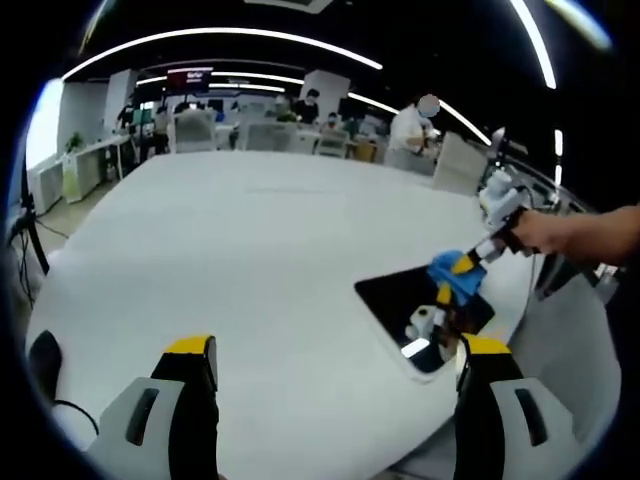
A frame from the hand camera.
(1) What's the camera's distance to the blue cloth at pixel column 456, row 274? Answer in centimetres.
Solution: It's 33.1 centimetres away.
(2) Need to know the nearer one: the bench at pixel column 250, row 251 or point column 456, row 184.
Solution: the bench at pixel column 250, row 251
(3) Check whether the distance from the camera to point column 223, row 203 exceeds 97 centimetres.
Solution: no
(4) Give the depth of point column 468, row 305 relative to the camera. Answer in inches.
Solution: Point column 468, row 305 sits about 11.6 inches away.
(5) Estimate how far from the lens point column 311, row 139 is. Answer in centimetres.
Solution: About 293.9 centimetres from the camera.
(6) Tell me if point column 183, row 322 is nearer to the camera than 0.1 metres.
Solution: no
